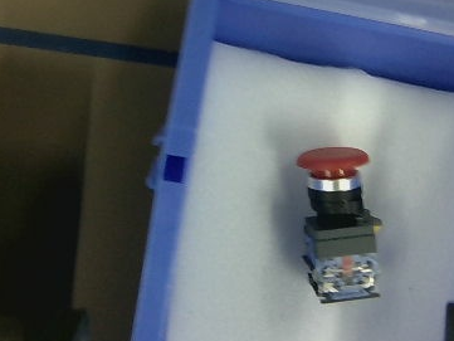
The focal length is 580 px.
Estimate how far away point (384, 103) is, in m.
0.339
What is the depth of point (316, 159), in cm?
30.7
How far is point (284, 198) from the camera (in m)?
0.337
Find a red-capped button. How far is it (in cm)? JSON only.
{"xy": [327, 164], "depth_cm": 30.4}
